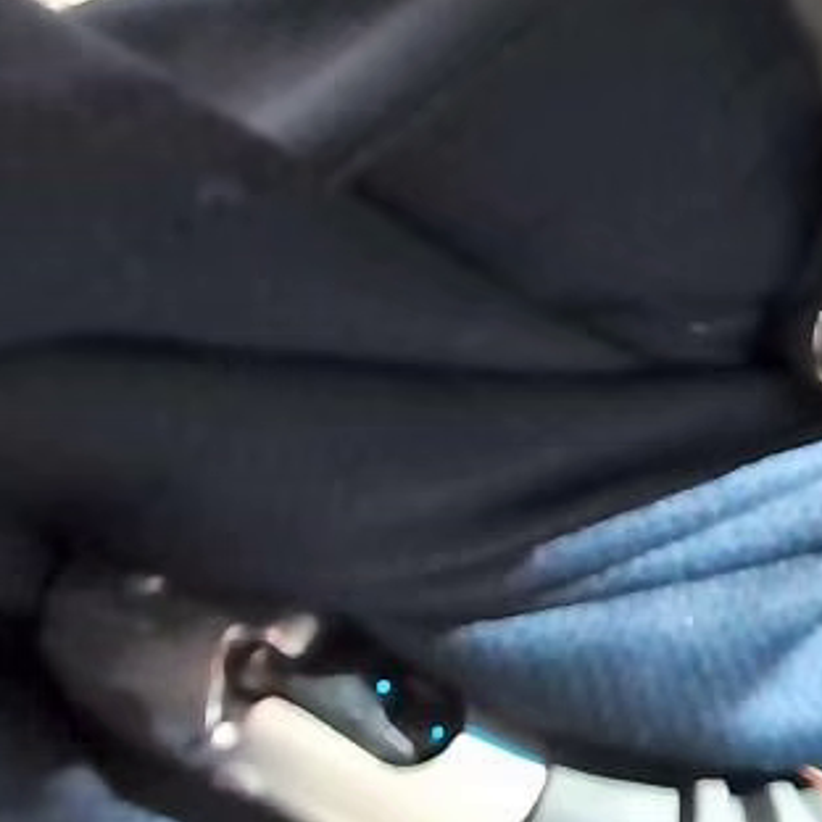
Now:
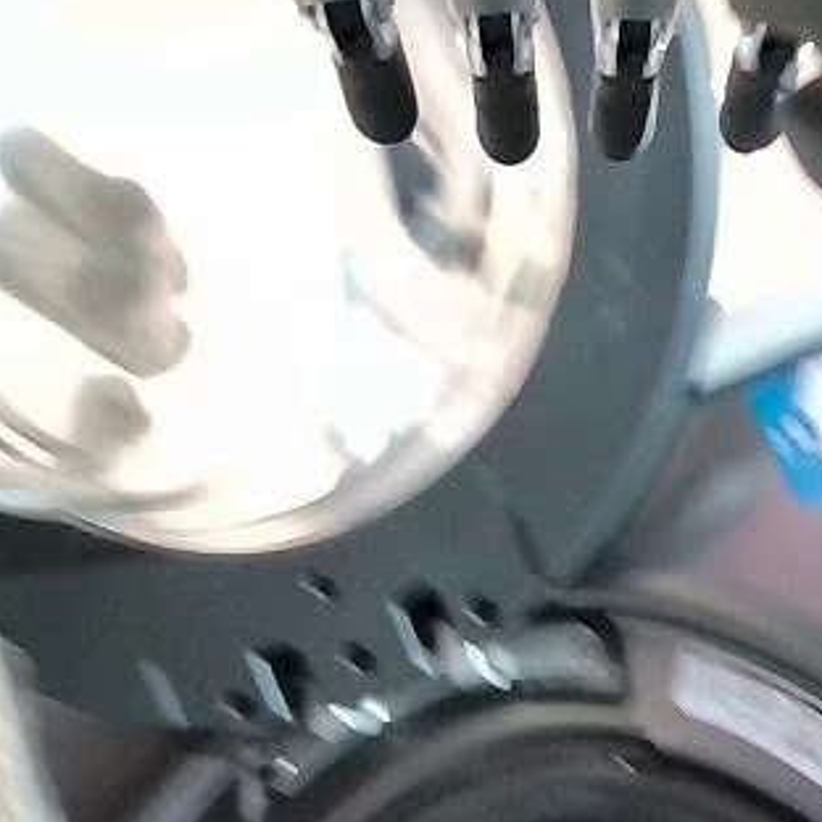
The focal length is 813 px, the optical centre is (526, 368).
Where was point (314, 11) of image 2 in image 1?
moved
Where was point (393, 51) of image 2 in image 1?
moved
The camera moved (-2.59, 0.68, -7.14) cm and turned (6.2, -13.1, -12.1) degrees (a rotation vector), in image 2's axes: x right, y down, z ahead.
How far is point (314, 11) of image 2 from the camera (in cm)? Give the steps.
Same point in image 1: it moved, so can't triangulate
Depth ≈ 12.6 cm
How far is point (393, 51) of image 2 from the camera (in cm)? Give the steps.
Same point in image 1: it moved, so can't triangulate
Depth ≈ 14.3 cm
